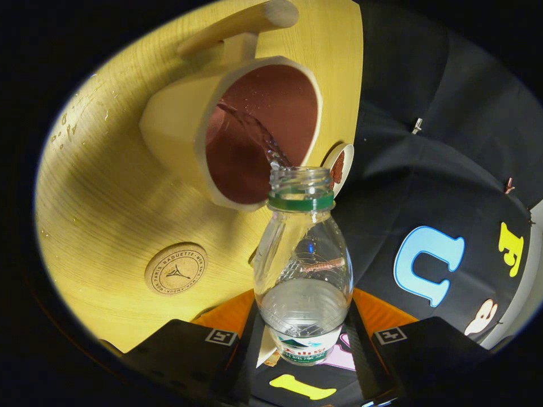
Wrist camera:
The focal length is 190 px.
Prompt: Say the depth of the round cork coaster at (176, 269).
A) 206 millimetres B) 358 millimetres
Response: A

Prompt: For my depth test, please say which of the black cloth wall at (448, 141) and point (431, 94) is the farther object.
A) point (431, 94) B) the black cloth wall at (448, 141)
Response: B

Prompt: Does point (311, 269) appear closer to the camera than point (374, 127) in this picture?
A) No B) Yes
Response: B

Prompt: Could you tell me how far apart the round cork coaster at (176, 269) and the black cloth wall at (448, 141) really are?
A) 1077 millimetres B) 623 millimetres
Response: A

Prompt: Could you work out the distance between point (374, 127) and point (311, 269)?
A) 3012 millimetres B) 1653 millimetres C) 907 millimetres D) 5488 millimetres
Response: C

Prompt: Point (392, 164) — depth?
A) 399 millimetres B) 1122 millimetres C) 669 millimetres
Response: C

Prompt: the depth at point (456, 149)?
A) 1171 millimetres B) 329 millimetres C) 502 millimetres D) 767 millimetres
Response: C

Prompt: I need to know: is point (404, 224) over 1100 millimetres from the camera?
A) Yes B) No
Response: B

